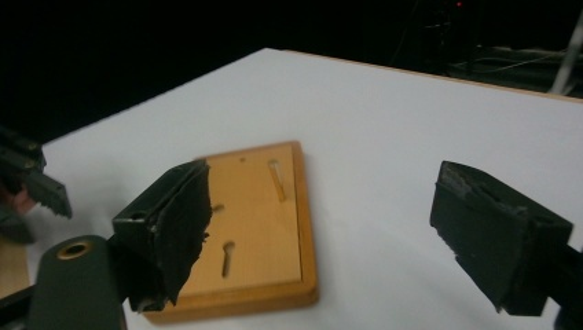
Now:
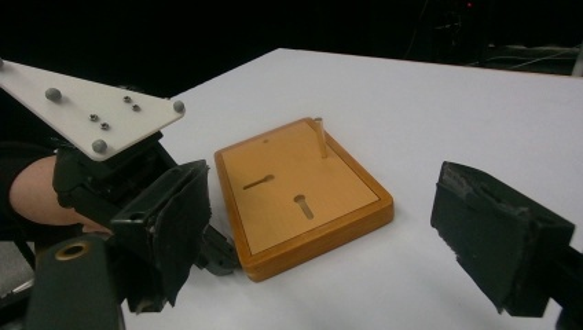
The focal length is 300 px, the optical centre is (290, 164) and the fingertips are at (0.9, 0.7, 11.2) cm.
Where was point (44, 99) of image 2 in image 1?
out of view
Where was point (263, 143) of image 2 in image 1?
[239, 161]
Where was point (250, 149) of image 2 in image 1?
[225, 165]
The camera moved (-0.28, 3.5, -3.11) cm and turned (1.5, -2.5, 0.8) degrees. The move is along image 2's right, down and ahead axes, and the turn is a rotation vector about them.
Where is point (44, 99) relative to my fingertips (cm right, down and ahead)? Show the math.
In image 1: out of view, so can't triangulate
Depth by eye ≈ 14.9 cm
Right of the camera ≈ -12.4 cm
Down from the camera ≈ -3.3 cm
Offset = (right, down, depth) - fingertips = (-12.4, -3.3, 14.9) - (0.9, 0.7, 11.2) = (-13.3, -4.0, 3.7) cm
Is that point where the fingertips would close? no
